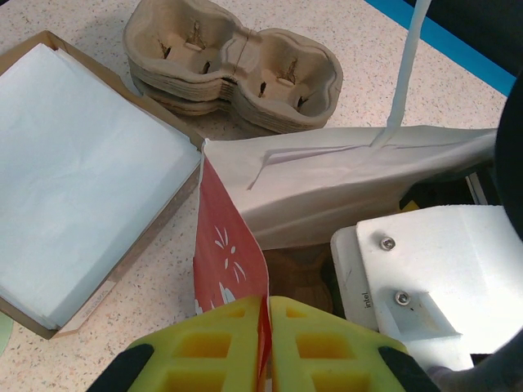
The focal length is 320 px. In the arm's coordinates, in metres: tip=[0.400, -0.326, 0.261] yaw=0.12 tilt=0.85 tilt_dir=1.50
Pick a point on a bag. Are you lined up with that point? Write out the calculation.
Bag: at (231, 245)
Spot straight below the gripper: (215, 314)
Offset right in the picture ≈ -0.010 m (measured in the arm's xy plane; from this camera angle, the point appears right of the landing spot)
Offset up in the picture ≈ 0.022 m
Picture right, in the arm's axes = (cos(yaw), sin(yaw)) = (cos(0.12), sin(0.12)) = (0.993, 0.120)
Picture up, in the arm's axes = (-sin(yaw), cos(yaw)) = (-0.120, 0.993)
Move = offset right × picture right + offset up × picture up = -0.010 × (0.993, 0.120) + 0.022 × (-0.120, 0.993) = (-0.013, 0.021) m
New position = tip + move = (0.400, -0.326) + (-0.013, 0.021) = (0.387, -0.305) m
Distance to move = √((-0.013)² + 0.021²) = 0.025 m
Lined up (within 0.02 m)? 0.025 ≥ 0.02, so no
